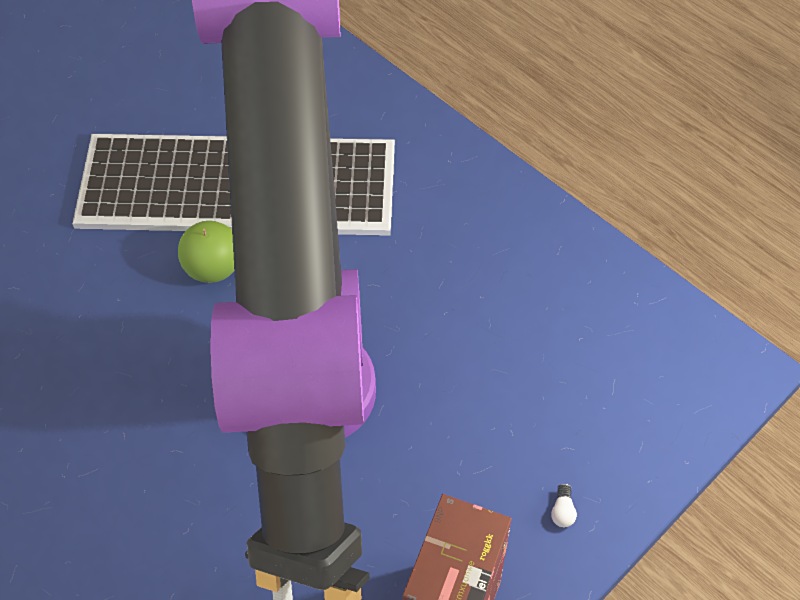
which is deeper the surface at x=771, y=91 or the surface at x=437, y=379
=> The surface at x=771, y=91.
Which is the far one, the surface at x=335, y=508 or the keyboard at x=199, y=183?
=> It would be the keyboard at x=199, y=183.
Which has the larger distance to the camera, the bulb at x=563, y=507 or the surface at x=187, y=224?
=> Looks like the surface at x=187, y=224.
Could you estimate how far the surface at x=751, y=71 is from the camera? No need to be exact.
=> Approximately 8 feet.
